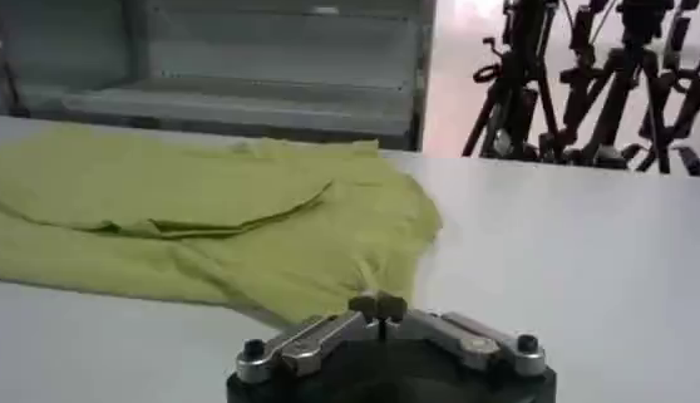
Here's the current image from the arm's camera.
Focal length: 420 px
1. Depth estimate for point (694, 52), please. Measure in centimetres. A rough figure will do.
113 cm
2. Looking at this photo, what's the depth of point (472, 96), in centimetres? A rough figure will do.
127 cm
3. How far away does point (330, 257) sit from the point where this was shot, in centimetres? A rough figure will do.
29 cm
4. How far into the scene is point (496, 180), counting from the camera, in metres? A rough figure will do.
0.45 m
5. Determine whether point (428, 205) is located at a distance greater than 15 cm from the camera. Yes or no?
yes
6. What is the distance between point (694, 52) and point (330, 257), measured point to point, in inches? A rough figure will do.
54 in
